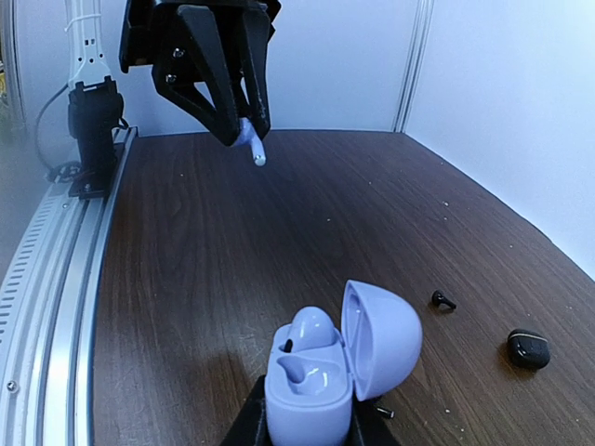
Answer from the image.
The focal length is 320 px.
Judging from the image, how far is the spot at (459, 31) from the spot at (528, 147) (centimeters)? Leave out the unit.
34.6

how far the spot at (247, 337) from the spot at (271, 374)
[centimeters] Leave out the unit.
20.3

Distance from camera: which is greater, the spot at (495, 11) or the spot at (459, 31)?
spot at (459, 31)

What depth does the camera see the spot at (271, 374) at (centimeters)? Leave out the unit.
6.9

